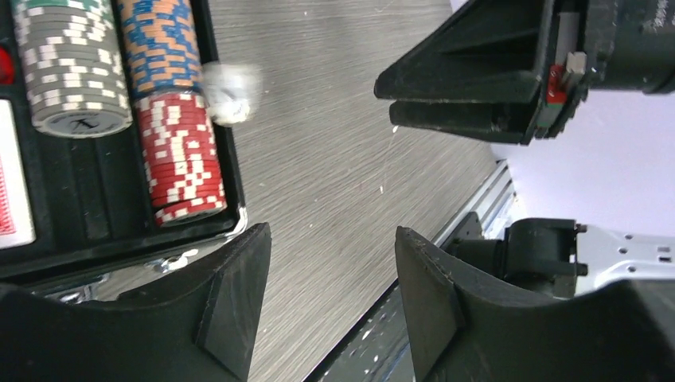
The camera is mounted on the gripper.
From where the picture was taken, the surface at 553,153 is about 0.62 m away.
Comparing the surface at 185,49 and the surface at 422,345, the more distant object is the surface at 185,49.
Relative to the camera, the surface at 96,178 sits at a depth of 0.19 m.
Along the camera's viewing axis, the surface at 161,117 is 0.18 m out.
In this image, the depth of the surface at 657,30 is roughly 0.15 m.
